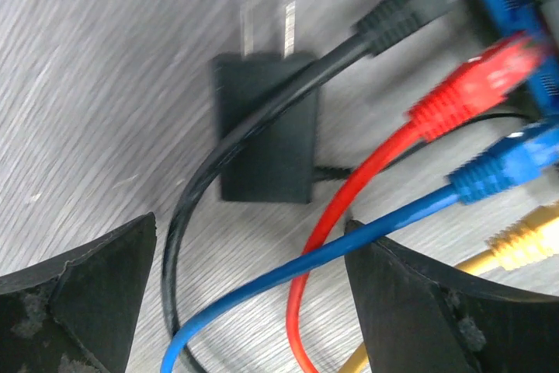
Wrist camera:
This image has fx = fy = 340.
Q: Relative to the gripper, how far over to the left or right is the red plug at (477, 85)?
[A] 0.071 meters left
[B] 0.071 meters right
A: B
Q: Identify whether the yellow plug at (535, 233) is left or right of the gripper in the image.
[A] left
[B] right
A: B
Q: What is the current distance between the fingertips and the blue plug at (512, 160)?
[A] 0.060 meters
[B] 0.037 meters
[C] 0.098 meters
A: C
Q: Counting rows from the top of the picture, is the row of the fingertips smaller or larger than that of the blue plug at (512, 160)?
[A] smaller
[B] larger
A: B
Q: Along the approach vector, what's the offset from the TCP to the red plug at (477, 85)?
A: 0.005 meters
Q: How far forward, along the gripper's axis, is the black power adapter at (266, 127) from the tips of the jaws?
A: 0.012 meters
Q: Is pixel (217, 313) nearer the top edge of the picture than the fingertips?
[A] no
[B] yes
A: A
